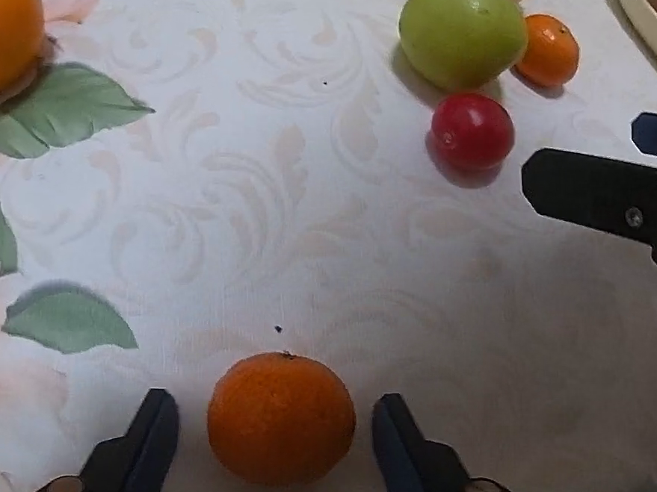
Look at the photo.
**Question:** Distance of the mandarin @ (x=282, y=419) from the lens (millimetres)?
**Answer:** Roughly 97 millimetres.

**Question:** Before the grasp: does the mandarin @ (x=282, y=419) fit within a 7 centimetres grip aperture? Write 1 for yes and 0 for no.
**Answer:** 1

